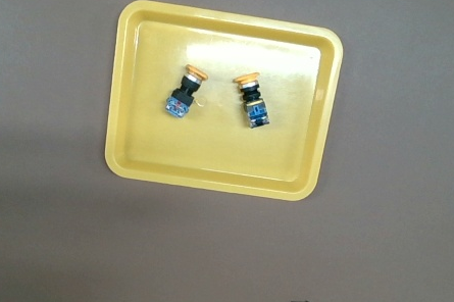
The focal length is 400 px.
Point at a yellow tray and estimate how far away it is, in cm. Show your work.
Position in the image: (208, 149)
Edges: (112, 85), (329, 117)
Apparent size = sqrt((329 - 112)**2 + (117 - 85)**2) = 219 px
Actual size ~ 33.4 cm
Distance from the camera = focal length * actual size / apparent size = 400 * 33.4 / 219 = 61.0 cm
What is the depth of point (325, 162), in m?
0.636
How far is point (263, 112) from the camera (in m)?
0.590
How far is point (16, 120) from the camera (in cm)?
62.7
